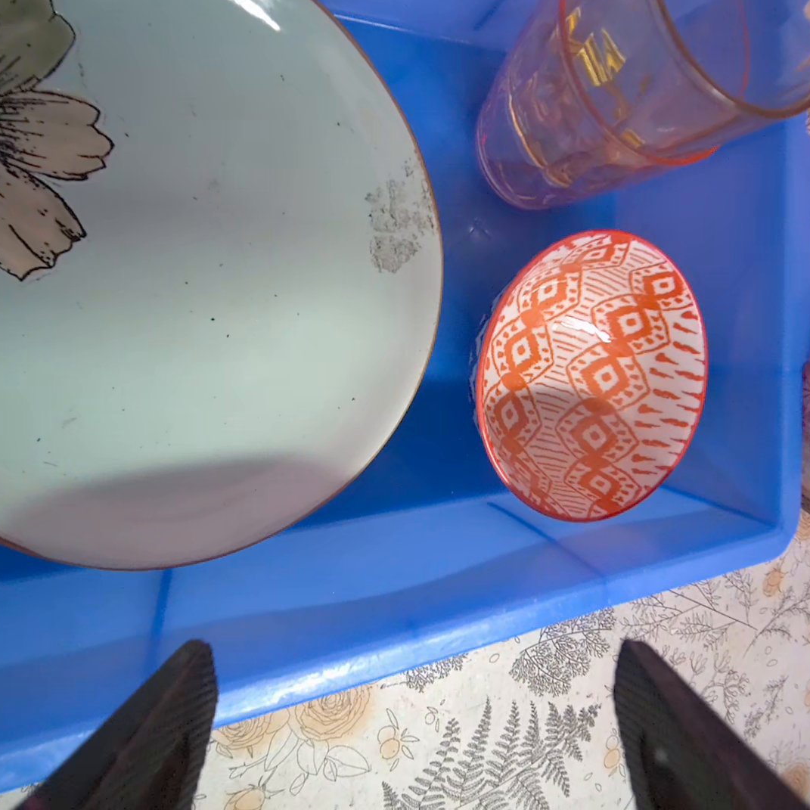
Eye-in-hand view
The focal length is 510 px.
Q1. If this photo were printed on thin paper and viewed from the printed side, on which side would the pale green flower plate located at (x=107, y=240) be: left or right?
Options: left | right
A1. left

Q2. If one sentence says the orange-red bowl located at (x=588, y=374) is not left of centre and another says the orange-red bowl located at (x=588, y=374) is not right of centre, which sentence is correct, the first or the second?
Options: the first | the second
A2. the first

